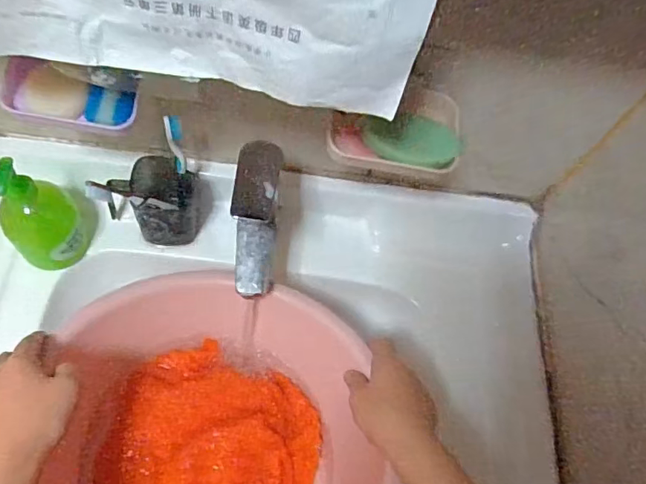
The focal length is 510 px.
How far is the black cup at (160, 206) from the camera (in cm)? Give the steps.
Edge pixels: (163, 155), (163, 246)
True span: about 11.2 cm
Apparent span = 246 - 155 = 91 px
Depth = focal length * true span / apparent span = 510 * 11.2 / 91 = 62.8 cm
